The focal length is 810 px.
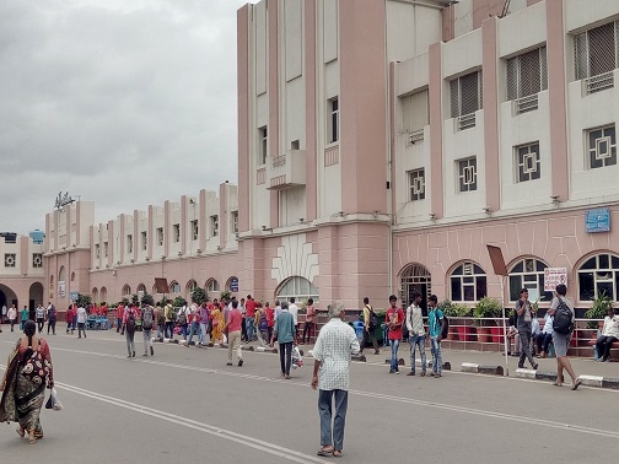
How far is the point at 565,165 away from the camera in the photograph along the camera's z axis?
23.9 metres

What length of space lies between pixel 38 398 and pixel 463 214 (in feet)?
63.0

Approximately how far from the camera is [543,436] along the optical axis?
33.7ft

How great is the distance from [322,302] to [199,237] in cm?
1778

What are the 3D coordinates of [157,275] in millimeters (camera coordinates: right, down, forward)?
(-9973, 2863, 53327)

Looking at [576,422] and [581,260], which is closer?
[576,422]

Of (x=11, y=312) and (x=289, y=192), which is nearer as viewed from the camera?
(x=289, y=192)

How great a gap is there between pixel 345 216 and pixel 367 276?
2400 mm

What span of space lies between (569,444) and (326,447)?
294 centimetres

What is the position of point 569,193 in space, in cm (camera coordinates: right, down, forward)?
(764, -114, 2378)

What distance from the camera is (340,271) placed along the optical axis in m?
31.0

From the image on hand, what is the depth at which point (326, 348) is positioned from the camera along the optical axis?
9440 millimetres

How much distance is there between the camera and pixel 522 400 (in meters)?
13.8

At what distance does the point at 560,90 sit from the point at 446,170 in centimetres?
546

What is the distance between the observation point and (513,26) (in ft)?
86.0

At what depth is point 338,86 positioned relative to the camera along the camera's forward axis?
31.9m

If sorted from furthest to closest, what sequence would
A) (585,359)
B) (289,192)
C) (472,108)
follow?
(289,192) > (472,108) > (585,359)

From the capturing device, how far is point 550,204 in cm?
2424

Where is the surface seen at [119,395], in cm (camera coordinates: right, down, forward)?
(-356, 308, 1523)

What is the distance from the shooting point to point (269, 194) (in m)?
36.4

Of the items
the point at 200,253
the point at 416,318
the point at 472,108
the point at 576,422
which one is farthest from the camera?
the point at 200,253

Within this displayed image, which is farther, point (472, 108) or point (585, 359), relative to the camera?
point (472, 108)

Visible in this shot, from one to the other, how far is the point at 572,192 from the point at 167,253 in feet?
110
